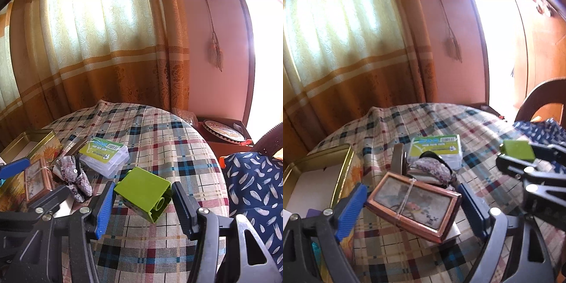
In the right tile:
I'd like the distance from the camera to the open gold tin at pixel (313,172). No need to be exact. 8 in
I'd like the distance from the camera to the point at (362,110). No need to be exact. 23 in
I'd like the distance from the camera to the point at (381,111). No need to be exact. 14 in
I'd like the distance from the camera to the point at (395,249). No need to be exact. 4 in
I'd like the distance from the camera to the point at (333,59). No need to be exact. 15 in
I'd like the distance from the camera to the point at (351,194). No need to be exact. 3 in
